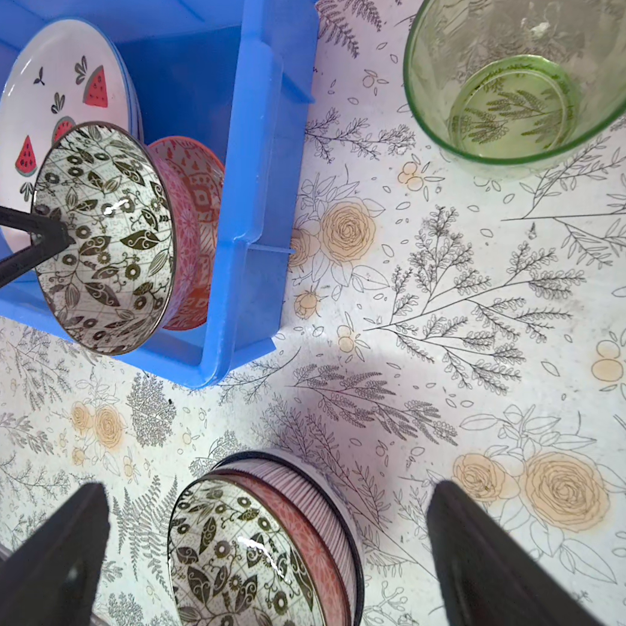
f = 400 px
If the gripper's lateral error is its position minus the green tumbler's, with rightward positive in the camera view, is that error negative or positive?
negative
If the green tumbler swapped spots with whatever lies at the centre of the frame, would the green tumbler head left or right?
left
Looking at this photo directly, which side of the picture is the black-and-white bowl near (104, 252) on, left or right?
left
